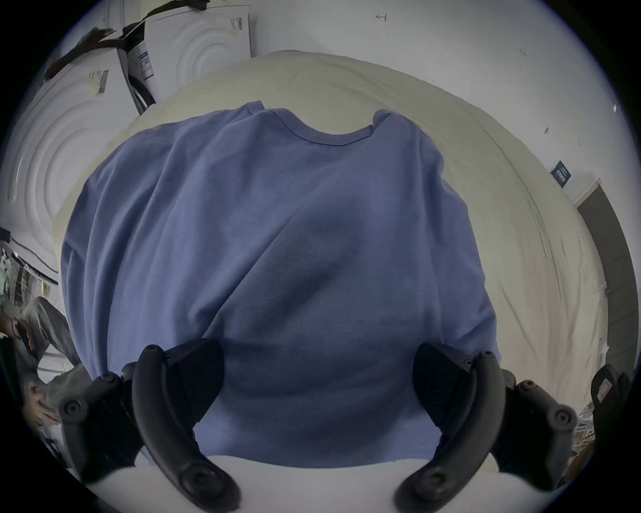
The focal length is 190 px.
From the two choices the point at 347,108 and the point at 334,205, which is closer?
the point at 334,205

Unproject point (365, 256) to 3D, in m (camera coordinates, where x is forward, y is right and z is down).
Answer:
(0.094, 0.022, -0.001)

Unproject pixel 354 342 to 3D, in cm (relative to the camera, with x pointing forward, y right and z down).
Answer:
(8.5, 1.6, 4.1)

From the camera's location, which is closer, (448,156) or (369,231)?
(369,231)

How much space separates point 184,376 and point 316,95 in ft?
1.020

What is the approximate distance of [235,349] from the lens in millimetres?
82

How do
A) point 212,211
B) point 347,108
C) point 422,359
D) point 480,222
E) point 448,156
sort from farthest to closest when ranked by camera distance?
point 347,108, point 448,156, point 480,222, point 212,211, point 422,359

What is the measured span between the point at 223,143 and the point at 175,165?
45 millimetres

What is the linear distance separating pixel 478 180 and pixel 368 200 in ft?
0.553

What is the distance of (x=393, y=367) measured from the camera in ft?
0.273

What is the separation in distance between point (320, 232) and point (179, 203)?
98mm

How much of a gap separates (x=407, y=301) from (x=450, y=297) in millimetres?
33

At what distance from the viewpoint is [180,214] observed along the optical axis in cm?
9.8

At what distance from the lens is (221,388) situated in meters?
0.074

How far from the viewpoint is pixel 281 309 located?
0.085 meters

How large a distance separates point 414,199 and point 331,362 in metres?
0.103

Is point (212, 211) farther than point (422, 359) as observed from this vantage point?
Yes

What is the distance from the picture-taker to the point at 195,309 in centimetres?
8.4

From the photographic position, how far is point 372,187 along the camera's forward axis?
0.100 metres

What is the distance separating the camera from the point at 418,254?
0.314 ft

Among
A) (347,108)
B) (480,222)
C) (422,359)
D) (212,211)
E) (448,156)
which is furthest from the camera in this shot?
(347,108)

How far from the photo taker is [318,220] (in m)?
0.093

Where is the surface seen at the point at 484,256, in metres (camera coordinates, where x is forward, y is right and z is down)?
(0.111, 0.127, -0.001)
